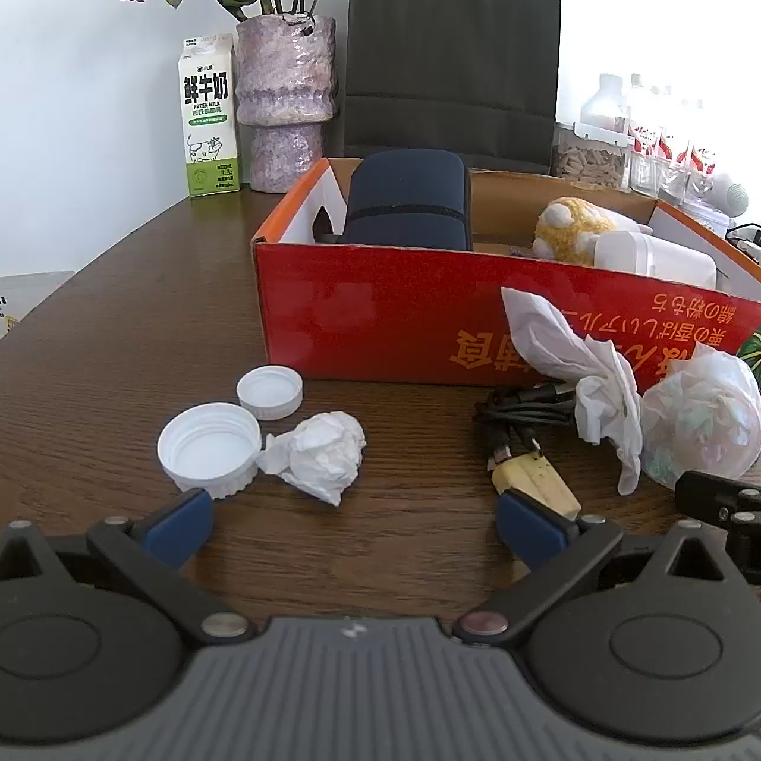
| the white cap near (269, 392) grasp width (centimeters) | 3.0 |
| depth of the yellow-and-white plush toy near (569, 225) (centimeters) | 28.7 |
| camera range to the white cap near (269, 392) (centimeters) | 19.8 |
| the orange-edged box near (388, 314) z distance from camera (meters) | 0.190 |
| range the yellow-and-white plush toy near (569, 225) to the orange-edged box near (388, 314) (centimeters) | 19.5 |
